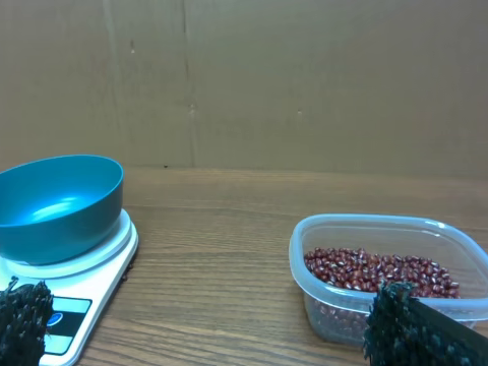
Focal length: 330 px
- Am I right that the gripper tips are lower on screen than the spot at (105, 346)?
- No.
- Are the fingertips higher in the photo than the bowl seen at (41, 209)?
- No.
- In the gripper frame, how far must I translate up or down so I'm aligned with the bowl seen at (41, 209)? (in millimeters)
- The up/down offset of the bowl seen at (41, 209) from the tool axis, in the gripper frame, is 139 mm down.
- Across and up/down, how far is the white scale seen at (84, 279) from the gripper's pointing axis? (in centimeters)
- Move the gripper 13.6 cm left and 16.4 cm down.
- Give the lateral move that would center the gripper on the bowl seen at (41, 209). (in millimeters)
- Looks like 226 mm left.
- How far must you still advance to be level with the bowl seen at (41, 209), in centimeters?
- Around 29.9 cm forward.
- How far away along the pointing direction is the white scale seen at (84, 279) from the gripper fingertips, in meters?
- Still 0.197 m.
